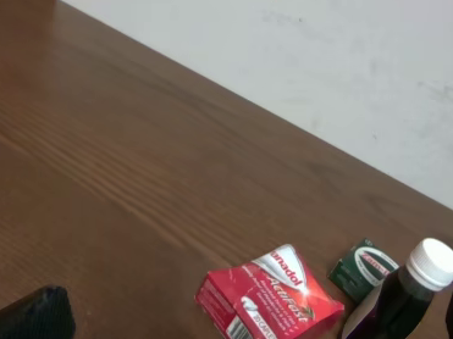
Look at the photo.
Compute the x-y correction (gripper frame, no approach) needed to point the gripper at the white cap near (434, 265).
Right: 12 cm, down: 10 cm
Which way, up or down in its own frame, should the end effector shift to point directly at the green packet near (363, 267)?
Down
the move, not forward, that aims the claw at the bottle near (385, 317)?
Right: 9 cm, down: 14 cm
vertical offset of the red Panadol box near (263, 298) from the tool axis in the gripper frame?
Down: 13 cm
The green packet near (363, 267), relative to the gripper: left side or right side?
Right
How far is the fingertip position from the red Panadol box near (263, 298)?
About 19 cm
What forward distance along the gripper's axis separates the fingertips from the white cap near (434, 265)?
About 13 cm
